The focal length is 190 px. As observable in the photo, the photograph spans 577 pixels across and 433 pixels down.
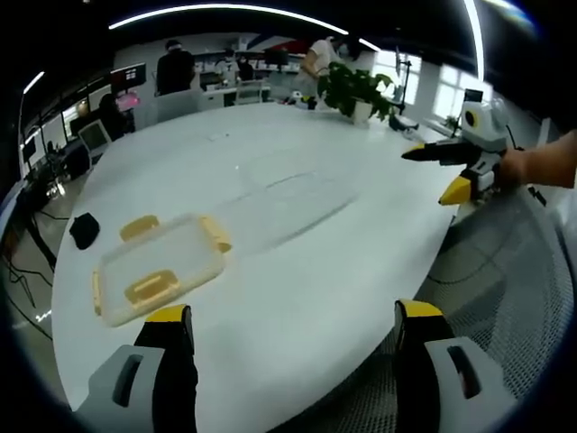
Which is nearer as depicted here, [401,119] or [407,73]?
[401,119]

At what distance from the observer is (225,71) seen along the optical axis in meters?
3.013

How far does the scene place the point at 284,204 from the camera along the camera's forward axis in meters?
0.285

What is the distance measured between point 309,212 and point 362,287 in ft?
0.428

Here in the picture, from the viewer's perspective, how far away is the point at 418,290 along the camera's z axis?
0.186 m

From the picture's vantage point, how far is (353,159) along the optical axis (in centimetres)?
44.1

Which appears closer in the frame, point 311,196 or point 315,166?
point 311,196

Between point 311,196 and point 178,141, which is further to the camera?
point 178,141

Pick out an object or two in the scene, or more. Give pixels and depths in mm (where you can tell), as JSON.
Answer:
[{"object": "clear plastic container", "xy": [158, 269]}, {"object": "potted plant", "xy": [355, 90], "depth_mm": 641}, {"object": "mesh chair", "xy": [505, 290]}, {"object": "white table", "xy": [297, 271], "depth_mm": 200}]

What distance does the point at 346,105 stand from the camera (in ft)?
2.314

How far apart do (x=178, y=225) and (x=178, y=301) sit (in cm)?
11.6

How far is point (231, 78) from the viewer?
2.929 meters

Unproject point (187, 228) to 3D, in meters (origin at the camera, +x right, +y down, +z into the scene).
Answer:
(-0.144, 0.016, 0.230)

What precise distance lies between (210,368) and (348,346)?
0.403 ft

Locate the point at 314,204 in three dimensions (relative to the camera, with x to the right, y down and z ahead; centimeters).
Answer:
(3.1, -1.9, 29.0)

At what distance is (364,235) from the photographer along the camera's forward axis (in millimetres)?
246

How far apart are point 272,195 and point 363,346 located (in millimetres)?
243

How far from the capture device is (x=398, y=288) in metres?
0.185
